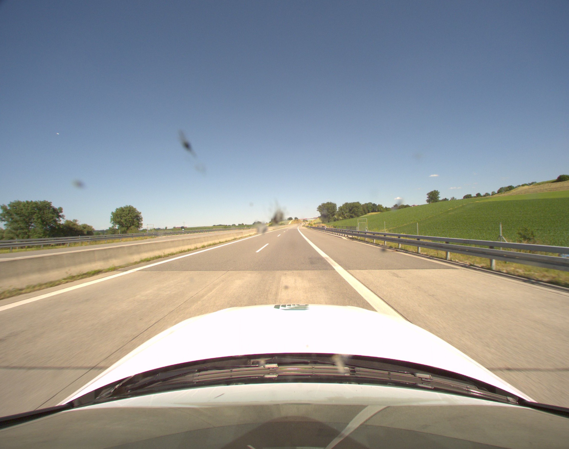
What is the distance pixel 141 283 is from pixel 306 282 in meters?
4.45

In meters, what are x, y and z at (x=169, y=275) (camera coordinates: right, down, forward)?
(-3.74, 1.63, 6.69)

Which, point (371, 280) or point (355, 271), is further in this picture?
point (355, 271)

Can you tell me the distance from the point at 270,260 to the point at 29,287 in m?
6.87

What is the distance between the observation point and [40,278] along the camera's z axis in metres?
5.68

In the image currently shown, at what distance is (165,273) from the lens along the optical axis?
23.1ft

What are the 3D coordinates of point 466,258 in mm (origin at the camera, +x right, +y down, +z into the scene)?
(7621, 1478, 9111)

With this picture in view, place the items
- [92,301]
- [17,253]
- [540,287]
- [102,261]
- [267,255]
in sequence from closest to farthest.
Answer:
[92,301] < [540,287] < [102,261] < [267,255] < [17,253]

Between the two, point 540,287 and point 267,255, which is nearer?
point 540,287

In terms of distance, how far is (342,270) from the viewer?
709 cm

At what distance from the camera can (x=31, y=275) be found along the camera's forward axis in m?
5.57

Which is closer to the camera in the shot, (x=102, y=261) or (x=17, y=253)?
(x=102, y=261)

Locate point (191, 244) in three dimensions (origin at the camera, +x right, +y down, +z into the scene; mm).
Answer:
(-6557, 1437, 14466)

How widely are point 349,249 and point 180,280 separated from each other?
963 centimetres

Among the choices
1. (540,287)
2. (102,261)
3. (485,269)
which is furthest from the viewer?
(102,261)

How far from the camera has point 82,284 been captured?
228 inches

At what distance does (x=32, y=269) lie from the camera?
560 centimetres

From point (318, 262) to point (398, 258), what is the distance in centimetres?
362

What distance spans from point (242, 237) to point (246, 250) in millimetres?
14849

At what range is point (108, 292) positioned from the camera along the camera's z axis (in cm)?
500

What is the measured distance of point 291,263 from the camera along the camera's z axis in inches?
333

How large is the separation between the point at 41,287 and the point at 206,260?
4.92m

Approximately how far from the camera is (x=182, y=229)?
133 feet
